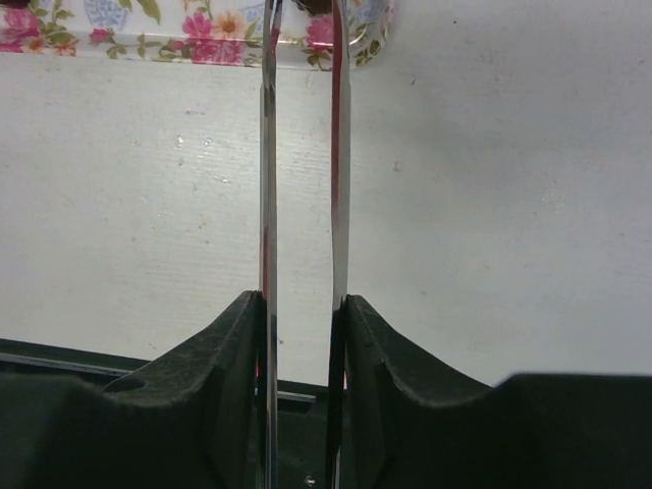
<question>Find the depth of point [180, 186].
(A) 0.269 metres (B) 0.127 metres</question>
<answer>A</answer>
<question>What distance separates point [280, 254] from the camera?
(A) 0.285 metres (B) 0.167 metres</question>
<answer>A</answer>
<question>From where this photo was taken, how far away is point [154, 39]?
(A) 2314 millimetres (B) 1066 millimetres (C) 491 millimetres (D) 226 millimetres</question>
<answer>D</answer>
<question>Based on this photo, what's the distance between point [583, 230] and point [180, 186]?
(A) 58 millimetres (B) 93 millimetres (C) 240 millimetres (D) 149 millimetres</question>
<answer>C</answer>
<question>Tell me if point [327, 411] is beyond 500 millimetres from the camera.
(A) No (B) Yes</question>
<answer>A</answer>
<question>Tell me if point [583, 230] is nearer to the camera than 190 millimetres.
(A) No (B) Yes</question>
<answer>A</answer>
